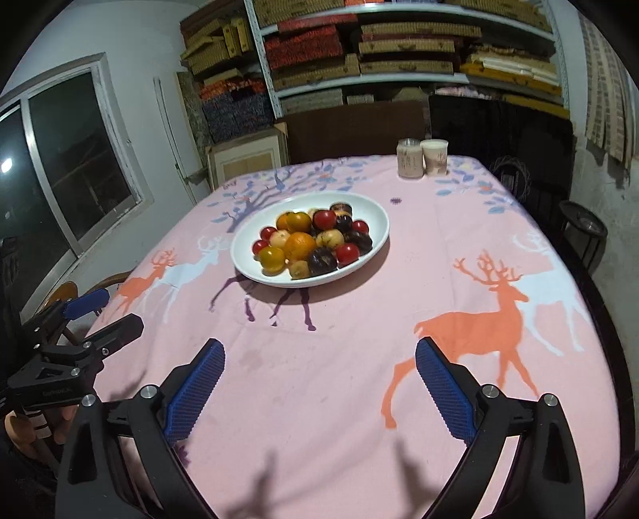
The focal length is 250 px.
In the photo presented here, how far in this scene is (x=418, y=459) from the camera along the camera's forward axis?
0.148 metres

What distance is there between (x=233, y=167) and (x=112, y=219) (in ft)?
2.921

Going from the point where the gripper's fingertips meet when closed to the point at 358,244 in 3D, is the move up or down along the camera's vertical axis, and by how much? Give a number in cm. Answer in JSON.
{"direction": "up", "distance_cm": 7.5}

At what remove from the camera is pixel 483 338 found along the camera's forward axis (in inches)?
8.54

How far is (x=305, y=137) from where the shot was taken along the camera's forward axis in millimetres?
1343

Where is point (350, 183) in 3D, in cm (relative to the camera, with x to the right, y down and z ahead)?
(7.3, -22.1, 57.8)

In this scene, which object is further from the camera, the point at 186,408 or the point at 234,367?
the point at 234,367

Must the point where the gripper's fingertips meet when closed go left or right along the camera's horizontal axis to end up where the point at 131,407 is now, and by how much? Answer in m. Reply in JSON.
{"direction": "left", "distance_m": 0.064}

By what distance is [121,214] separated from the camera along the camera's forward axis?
1106 mm

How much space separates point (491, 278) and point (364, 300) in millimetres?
178

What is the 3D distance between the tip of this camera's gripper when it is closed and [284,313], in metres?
0.185

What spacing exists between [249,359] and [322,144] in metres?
1.394

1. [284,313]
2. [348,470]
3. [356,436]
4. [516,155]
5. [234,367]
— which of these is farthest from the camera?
[516,155]

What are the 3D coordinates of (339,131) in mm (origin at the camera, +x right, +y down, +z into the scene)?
(105, -832, 1278)

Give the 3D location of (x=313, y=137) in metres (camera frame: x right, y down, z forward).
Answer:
(-0.047, -0.820, 1.332)

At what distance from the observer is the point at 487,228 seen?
1.126 feet

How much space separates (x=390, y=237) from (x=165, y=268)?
448 mm

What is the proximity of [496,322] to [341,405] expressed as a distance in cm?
19.3

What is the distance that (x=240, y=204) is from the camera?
2.024 feet

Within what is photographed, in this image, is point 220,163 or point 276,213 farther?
point 220,163

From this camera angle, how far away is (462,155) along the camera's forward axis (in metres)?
1.084

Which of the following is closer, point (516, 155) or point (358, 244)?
point (358, 244)

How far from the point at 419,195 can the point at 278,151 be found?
1.183m

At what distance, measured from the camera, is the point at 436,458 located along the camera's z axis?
14.3 centimetres

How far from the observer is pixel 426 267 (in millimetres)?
315

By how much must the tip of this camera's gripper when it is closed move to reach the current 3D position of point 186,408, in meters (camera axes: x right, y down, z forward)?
(-0.050, 0.013, -0.060)

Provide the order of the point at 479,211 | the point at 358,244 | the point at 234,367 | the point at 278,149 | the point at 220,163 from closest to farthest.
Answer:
the point at 234,367 → the point at 358,244 → the point at 479,211 → the point at 278,149 → the point at 220,163
